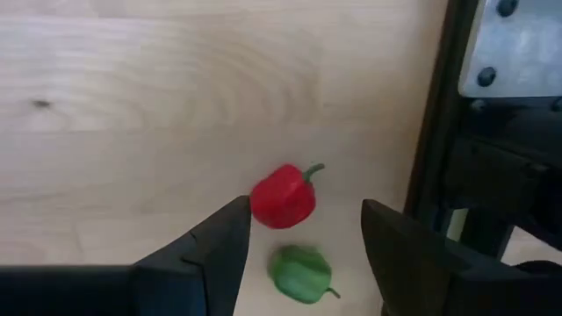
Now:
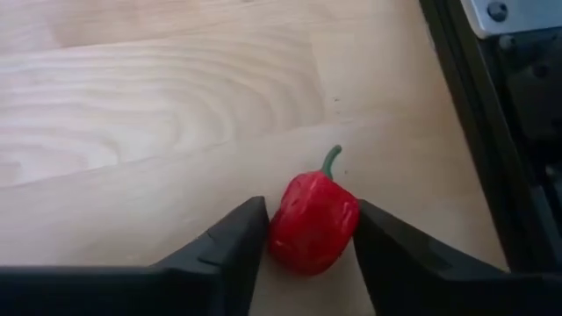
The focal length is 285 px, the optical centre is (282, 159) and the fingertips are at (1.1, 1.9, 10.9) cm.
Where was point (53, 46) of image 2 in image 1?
[91, 14]
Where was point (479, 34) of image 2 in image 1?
[460, 92]
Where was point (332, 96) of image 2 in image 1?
[323, 102]
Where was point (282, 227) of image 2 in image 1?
[264, 198]
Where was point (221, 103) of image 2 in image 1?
[231, 91]
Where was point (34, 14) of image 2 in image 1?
out of view
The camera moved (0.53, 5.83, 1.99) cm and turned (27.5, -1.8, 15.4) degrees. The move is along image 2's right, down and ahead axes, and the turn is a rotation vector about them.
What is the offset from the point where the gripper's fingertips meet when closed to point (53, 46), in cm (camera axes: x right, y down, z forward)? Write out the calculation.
Match in image 1: (91, 14)
Lens distortion: small
Corrected for the turn = (91, 14) rotated by (-27.5, 1.8, -15.4) degrees = (106, 209)
Parallax in y = 209 − 46 = 163 px
Pixels from centre = 209 − 159 = 50 px
Depth = (focal length × move down − pixels from centre × move ahead) / parallax = (285 × 5.83 − 50 × 1.99) / 163 = (1661.55 − 99.5) / 163 = 1562.05 / 163 = 9.6 cm
Right of the camera ≈ -7.8 cm
Down from the camera ≈ -3.9 cm
Offset = (right, down, depth) − fingertips = (-7.8, -3.9, 9.6) − (1.1, 1.9, 10.9) = (-8.9, -5.8, -1.3) cm
Between the fingers? no
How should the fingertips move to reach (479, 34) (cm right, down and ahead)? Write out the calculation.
Match in image 1: (460, 92)
Lens distortion: small
Corrected for the turn = (460, 92) rotated by (-27.5, 1.8, -15.4) degrees = (461, 184)
Parallax in y = 184 − 34 = 150 px
Pixels from centre = 184 − 159 = 25 px
Depth = (focal length × move down − pixels from centre × move ahead) / parallax = (285 × 5.83 − 25 × 1.99) / 150 = (1661.55 − 49.75) / 150 = 1611.8 / 150 = 10.7 cm
Right of the camera = (x − centre x) × depth / focal length = (479 − 282) × 10.7 / 285 = 7.4 cm
Down from the camera = (y − centre y) × depth / focal length = (34 − 159) × 10.7 / 285 = -4.7 cm
Offset = (right, down, depth) − fingertips = (7.4, -4.7, 10.7) − (1.1, 1.9, 10.9) = (6.3, -6.6, -0.2) cm
Between the fingers? no
